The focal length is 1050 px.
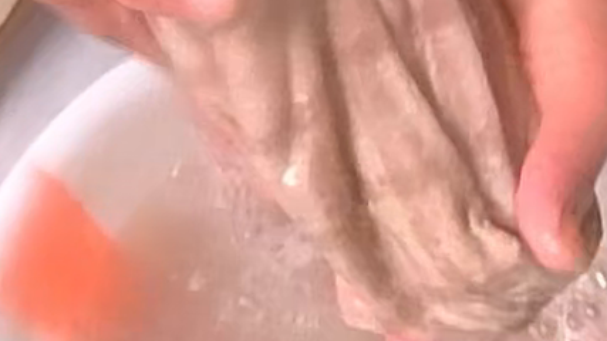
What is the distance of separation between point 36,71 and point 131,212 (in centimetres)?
13.7

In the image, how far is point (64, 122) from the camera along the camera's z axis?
0.515m

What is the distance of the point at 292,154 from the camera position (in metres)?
0.305

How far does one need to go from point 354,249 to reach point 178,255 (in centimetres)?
23.4

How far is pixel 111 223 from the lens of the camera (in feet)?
1.808

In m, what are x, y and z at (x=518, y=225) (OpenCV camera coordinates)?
(0.062, 0.016, 0.305)

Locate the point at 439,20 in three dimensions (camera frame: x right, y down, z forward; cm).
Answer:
(4.0, -4.4, 30.7)

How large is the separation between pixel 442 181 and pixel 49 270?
0.294m

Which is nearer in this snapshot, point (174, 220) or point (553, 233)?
point (553, 233)

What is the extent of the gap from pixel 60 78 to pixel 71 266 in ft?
0.450

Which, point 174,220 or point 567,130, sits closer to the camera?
point 567,130

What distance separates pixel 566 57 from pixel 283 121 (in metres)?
0.088

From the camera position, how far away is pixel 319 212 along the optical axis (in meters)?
0.313

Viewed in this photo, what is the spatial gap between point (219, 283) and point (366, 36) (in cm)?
25.4

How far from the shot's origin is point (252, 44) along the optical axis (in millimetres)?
285

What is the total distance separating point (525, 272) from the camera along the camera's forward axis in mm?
302

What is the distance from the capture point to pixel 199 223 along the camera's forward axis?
0.546 m

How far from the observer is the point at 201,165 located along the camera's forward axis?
558 mm

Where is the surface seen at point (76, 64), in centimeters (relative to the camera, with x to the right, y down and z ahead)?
(-13.6, -6.4, 62.7)

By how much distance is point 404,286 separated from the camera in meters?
0.332

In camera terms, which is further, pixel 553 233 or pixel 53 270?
pixel 53 270
